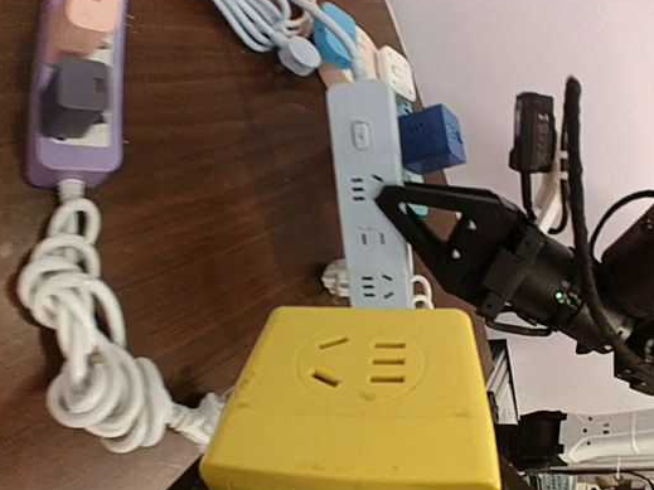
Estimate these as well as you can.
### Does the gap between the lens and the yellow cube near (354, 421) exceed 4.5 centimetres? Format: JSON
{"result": true}

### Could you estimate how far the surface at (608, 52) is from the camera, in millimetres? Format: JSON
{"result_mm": 487}

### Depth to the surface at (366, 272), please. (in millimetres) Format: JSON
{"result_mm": 299}

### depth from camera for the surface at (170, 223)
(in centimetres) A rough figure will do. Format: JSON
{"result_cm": 27}

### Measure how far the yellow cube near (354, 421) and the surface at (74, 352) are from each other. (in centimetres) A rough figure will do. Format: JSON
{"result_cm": 16}

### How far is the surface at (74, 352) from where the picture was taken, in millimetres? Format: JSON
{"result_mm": 173}

